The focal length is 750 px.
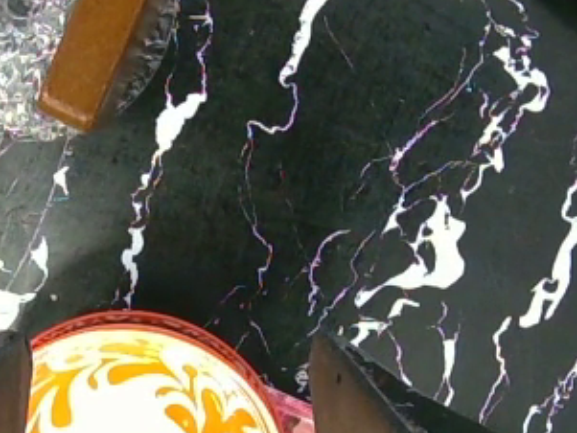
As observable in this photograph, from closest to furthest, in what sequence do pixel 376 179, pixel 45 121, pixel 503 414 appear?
pixel 45 121, pixel 376 179, pixel 503 414

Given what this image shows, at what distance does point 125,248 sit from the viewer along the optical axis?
1.029ft

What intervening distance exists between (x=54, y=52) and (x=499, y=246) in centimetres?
20.7

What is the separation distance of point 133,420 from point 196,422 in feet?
0.084

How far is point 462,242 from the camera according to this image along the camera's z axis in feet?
1.100

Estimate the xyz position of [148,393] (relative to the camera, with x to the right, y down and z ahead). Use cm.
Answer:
(-5.6, 7.1, 29.2)

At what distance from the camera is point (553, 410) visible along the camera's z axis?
0.352 meters

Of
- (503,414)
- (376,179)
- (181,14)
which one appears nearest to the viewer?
(181,14)

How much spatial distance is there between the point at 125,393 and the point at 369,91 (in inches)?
6.25

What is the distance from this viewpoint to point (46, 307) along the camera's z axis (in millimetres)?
312

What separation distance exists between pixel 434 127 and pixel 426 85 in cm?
1.8

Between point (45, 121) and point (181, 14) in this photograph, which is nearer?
point (45, 121)

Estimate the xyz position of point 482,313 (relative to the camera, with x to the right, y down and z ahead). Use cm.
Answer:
(8.3, 4.3, 34.1)

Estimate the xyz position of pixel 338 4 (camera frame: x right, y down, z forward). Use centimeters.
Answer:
(1.9, -8.6, 31.4)

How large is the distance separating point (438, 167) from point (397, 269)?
4.6 cm

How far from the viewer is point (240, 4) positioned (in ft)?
1.012

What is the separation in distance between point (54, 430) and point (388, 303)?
0.151 metres

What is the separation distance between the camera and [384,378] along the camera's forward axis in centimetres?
11.9

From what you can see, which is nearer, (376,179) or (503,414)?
(376,179)

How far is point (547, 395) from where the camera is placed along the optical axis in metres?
0.350

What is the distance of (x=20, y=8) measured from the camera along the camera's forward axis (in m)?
0.228

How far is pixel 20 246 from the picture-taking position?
307 mm

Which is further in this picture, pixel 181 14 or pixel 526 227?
pixel 526 227
